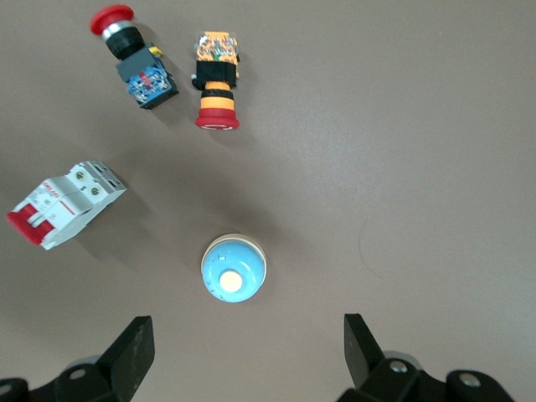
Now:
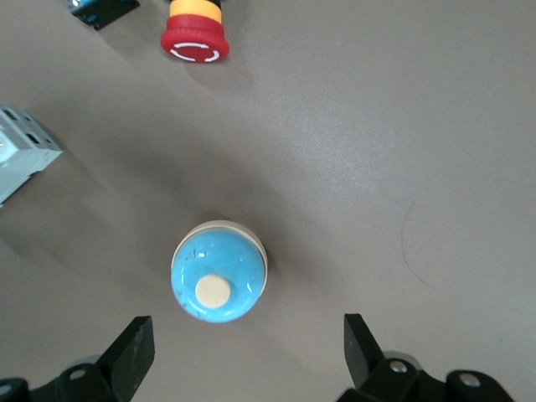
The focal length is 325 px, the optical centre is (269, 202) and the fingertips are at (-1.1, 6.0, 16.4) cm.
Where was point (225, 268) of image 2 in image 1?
[238, 267]
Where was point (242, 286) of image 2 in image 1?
[249, 278]
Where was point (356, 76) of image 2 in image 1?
[324, 136]
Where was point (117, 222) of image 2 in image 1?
[163, 235]
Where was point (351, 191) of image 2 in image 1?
[323, 212]
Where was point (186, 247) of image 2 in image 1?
[212, 253]
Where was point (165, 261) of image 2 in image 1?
[196, 261]
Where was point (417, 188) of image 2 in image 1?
[369, 209]
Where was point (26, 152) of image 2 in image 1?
[111, 194]
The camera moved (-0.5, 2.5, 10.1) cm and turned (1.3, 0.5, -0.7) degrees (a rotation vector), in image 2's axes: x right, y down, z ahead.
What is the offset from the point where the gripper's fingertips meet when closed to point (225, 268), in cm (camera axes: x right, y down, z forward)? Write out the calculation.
Match in image 1: (238, 267)
Lens distortion: small
Corrected for the turn = (238, 267) rotated by (-1.3, -0.5, 0.7) degrees = (234, 274)
Disparity in x = 234 - 225 = 9 px, too small to triangulate
Estimated depth ≈ 18.8 cm
Right of the camera = (x - centre x) × depth / focal length = (225 - 269) × 18.8 / 325 = -2.5 cm
Down from the camera = (y - centre y) × depth / focal length = (268 - 202) × 18.8 / 325 = 3.8 cm
From the fingertips = (right, down, depth) - fingertips = (-2.5, 3.8, 18.8) - (-1.1, 6.0, 16.4) = (-1.4, -2.2, 2.4) cm
Would closing now pinch that exact spot? no
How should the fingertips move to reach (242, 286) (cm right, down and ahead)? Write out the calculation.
Match in image 1: (249, 278)
Lens distortion: small
Corrected for the turn = (249, 278) rotated by (-1.3, -0.5, 0.7) degrees = (245, 286)
Disparity in x = 245 - 242 = 3 px, too small to triangulate
Estimated depth ≈ 19.1 cm
Right of the camera = (x - centre x) × depth / focal length = (242 - 269) × 19.1 / 325 = -1.6 cm
Down from the camera = (y - centre y) × depth / focal length = (286 - 202) × 19.1 / 325 = 4.9 cm
From the fingertips = (right, down, depth) - fingertips = (-1.6, 4.9, 19.1) - (-1.1, 6.0, 16.4) = (-0.5, -1.1, 2.7) cm
Would closing now pinch that exact spot? no
